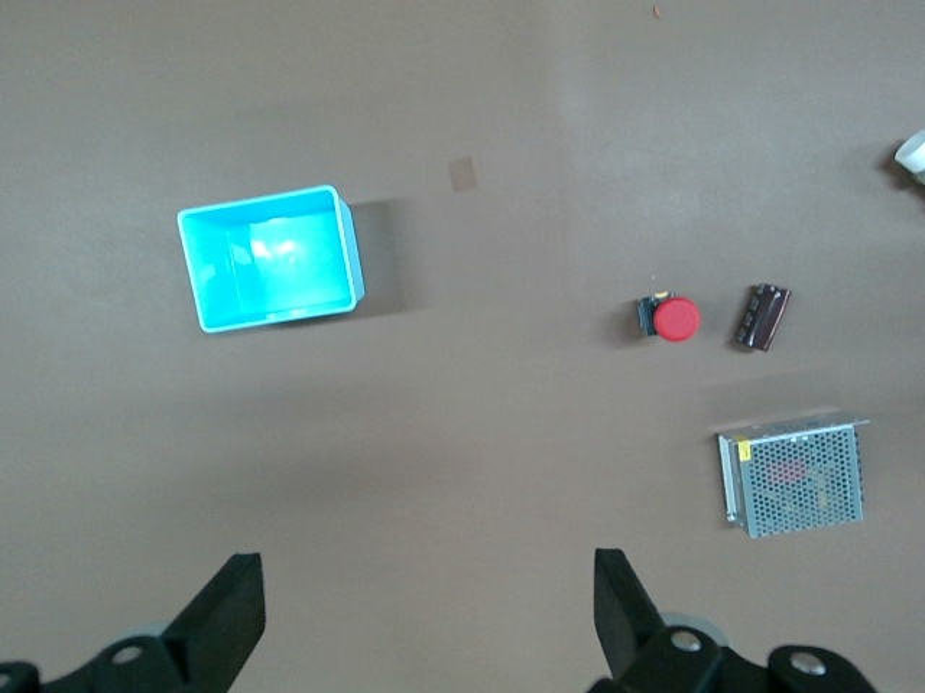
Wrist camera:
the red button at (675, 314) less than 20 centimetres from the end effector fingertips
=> no
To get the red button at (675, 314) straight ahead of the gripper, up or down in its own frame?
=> up
